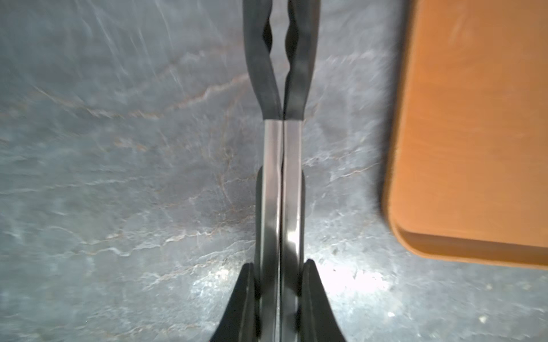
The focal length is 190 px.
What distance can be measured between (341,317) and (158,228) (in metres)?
0.141

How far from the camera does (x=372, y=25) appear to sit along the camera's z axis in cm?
12.4

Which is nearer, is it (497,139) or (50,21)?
(50,21)

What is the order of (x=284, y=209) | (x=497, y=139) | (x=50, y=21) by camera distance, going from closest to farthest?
(x=284, y=209)
(x=50, y=21)
(x=497, y=139)

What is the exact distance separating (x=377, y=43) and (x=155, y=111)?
0.148m

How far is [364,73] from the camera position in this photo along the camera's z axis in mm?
127

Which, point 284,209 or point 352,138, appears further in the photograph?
point 352,138

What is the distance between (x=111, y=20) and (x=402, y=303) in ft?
0.860

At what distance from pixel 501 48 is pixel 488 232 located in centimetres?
12.0

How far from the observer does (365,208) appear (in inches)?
5.28

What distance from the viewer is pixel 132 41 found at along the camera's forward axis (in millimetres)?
115

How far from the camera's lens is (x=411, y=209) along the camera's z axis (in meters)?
0.133

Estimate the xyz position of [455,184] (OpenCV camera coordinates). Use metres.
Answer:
(0.124, 0.013, 0.134)

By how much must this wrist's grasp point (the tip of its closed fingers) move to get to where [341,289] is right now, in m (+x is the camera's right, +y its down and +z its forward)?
(0.046, 0.033, 0.044)

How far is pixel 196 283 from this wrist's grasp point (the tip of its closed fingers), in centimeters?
6.9

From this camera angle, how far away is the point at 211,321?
132 millimetres

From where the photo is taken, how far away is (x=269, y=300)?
0.242 feet

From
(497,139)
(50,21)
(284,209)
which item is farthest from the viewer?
(497,139)

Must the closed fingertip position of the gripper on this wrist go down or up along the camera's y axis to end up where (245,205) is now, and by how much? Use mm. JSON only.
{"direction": "up", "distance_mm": 26}

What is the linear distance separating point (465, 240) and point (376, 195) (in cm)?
7.4

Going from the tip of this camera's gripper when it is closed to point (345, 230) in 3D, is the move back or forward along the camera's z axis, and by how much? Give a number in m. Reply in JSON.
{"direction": "forward", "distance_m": 0.040}

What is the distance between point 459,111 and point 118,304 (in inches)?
10.12

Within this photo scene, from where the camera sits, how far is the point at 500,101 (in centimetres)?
13.0

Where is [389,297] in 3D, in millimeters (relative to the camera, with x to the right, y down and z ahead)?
(82, 92, 141)

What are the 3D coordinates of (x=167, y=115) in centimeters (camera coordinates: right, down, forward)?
(-6.9, -2.9, 12.0)

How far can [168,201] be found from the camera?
124 mm

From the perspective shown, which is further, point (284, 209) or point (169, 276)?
point (169, 276)
